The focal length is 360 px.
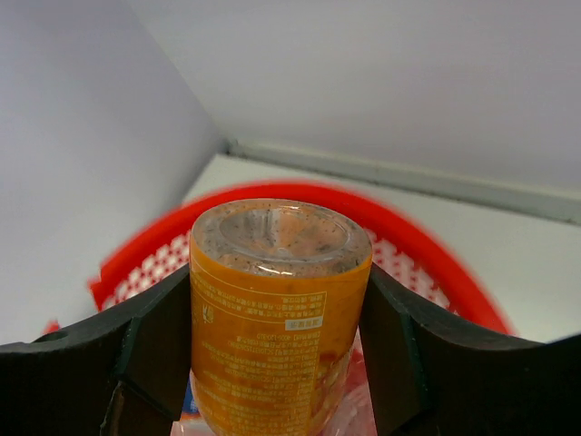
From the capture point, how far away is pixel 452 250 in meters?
0.37

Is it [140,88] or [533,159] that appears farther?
[140,88]

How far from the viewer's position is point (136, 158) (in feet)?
1.66

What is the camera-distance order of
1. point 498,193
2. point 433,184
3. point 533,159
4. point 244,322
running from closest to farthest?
point 244,322
point 533,159
point 498,193
point 433,184

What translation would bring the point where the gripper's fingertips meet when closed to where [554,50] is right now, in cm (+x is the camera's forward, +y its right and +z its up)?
(11.7, 20.2, 14.7)

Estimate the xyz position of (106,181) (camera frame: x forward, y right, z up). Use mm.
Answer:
(479, -250, 53)

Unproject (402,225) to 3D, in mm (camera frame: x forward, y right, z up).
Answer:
(165, 51, -2)

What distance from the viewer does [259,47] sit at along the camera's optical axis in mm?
419

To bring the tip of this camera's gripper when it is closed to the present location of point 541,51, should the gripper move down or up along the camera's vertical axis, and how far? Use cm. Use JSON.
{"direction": "up", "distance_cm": 14.9}

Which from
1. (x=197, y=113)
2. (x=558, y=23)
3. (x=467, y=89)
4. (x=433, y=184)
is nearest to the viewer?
(x=558, y=23)

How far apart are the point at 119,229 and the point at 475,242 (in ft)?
1.51

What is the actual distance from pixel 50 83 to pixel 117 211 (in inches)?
6.96

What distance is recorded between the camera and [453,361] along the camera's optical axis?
2.23 inches

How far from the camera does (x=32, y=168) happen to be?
40.8 centimetres

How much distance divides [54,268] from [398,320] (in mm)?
496

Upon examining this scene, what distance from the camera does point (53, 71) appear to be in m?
0.40

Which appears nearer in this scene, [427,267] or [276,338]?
[276,338]

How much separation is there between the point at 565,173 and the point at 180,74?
49.9 cm

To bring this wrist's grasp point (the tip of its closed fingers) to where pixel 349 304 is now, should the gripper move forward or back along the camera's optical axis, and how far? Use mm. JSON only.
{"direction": "back", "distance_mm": 42}

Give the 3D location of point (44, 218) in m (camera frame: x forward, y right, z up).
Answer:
(0.431, -0.300, 0.003)

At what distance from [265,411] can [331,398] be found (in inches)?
0.96

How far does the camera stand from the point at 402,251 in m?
0.17

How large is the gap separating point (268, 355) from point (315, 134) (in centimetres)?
43.6

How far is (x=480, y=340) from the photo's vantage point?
0.215ft

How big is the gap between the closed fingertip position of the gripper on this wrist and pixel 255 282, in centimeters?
5.4

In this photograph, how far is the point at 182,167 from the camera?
0.57m

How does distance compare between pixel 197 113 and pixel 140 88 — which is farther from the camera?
pixel 197 113
